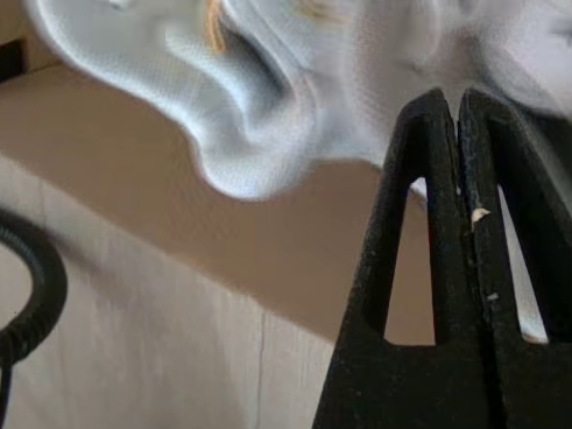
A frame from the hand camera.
**Who is nearer to the camera, the spot at <108, 394> or the spot at <171, 85>? Answer in a sentence.**
When the spot at <108, 394> and the spot at <171, 85> are compared by distance to the camera, the closer is the spot at <171, 85>.

**Depth estimate for the spot at <191, 310>, please. Answer in a sentence.**
From the lens, the spot at <191, 310> is about 19.3 in away.

**What's the distance to the spot at <56, 160> from the camera position? Answer in a sentence.**
In this image, the depth of the spot at <56, 160> is roughly 12.1 in.

**farther from camera: the spot at <198, 349> or the spot at <139, 121>? Answer in a sentence.**
Comparing the spot at <198, 349> with the spot at <139, 121>, the object at greater depth is the spot at <198, 349>.

**Estimate how far the spot at <191, 310> lies from the spot at <56, 160> in the physical scene. Reply in plain English.**
Straight-line distance, the spot at <56, 160> to the spot at <191, 310>: 8.0 in.

